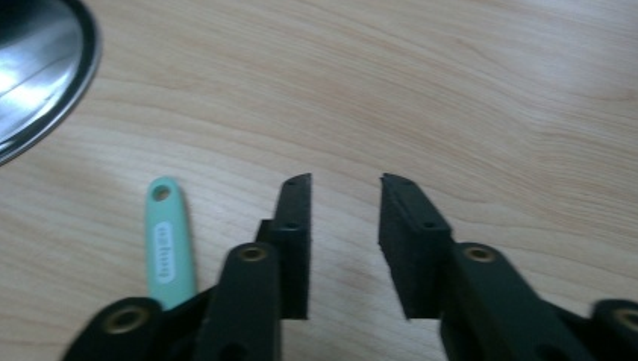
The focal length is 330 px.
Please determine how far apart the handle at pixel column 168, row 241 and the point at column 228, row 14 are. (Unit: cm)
~13.8 centimetres
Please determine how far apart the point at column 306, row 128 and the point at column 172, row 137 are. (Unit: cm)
~6.5 centimetres
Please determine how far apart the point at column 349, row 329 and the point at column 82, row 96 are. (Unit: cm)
~17.1 centimetres
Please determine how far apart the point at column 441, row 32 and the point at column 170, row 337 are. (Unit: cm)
~20.2 centimetres
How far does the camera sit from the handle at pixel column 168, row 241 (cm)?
~13.3 centimetres
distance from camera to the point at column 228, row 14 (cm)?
~19.4 centimetres
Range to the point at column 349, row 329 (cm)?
~12.6 centimetres
